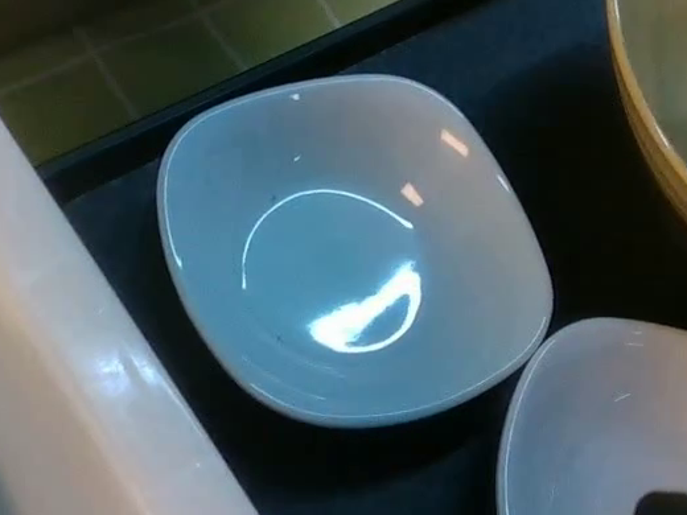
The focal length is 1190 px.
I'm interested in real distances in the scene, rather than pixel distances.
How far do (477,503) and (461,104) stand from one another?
0.164 meters

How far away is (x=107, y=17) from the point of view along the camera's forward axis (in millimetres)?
466

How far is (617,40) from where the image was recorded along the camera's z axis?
396 mm

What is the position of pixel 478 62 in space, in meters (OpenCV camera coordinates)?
(0.055, -0.080, 0.492)

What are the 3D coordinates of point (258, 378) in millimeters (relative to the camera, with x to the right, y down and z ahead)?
(-28, 39, 383)

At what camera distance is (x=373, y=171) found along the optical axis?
445 mm

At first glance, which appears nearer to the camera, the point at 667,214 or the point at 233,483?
the point at 233,483

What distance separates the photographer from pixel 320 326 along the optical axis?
413 millimetres

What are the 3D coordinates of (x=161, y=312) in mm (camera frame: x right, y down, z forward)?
(-63, 19, 410)

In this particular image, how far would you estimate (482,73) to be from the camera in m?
0.490

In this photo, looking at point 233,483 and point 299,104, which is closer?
point 233,483

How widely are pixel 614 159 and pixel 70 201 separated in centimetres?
21.4

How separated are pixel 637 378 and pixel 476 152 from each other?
0.099 meters

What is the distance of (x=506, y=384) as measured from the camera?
0.418m

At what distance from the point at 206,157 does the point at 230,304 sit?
0.053 metres

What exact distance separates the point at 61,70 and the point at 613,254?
0.221 m

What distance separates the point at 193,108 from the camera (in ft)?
1.454

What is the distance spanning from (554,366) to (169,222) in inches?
5.37

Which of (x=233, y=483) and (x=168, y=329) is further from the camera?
(x=168, y=329)

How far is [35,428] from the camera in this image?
0.262m

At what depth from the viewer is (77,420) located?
0.779 ft
